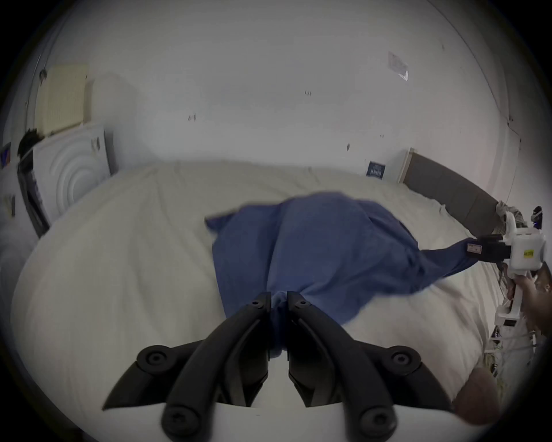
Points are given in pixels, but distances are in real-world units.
dist the point at (380, 312) to the point at (254, 186)	509mm
the point at (254, 186) compared to the point at (158, 153), nearer	the point at (254, 186)
the point at (240, 324) range from camera	69mm
distance from the point at (252, 107) to the point at (243, 155)	284mm
Euclidean the point at (158, 153)–the point at (174, 220)	783mm
greater camera distance (the point at (243, 155), the point at (174, 220))	the point at (243, 155)
